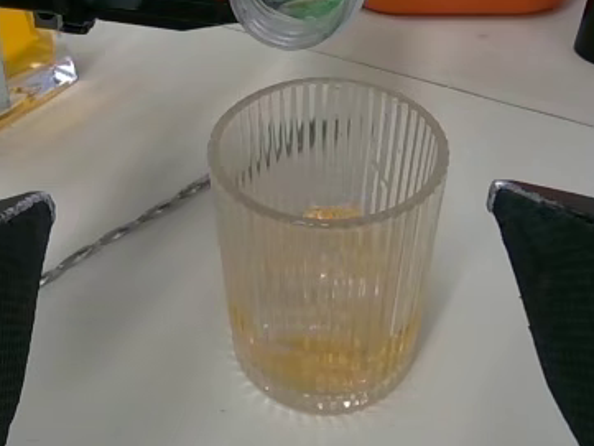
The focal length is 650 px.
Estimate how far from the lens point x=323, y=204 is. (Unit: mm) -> Looks like 226 mm.
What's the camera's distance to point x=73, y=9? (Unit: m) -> Roughly 0.197 m.
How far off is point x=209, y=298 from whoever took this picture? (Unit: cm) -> 26.3 cm from the camera.
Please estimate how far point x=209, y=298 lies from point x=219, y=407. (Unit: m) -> That's roughly 0.047 m.
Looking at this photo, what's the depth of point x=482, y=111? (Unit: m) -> Roughly 0.347 m.
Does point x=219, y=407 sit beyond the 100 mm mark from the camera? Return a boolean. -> True
